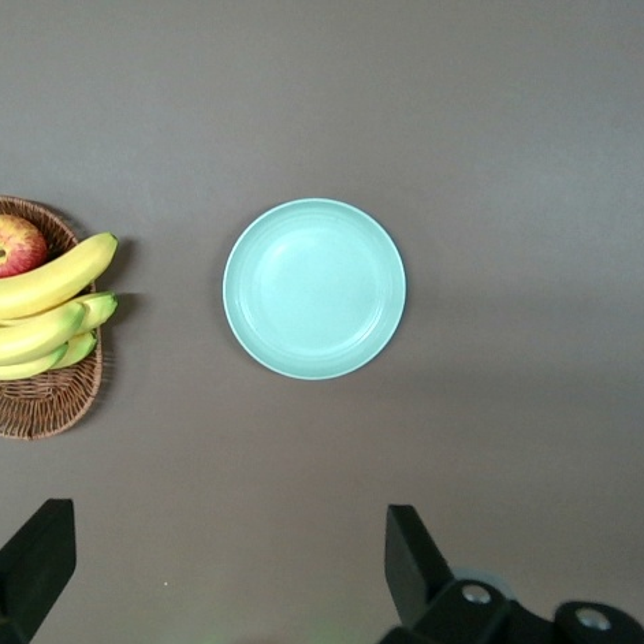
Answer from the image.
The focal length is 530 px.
**Question:** will need to grip the pale mint-green round plate, how wide is it
Use millimetres.
**Answer:** About 198 millimeters, judging by the image.

**Question:** Okay, the basket versus the apple: which one's closer to the camera?
**Answer:** Should be the apple.

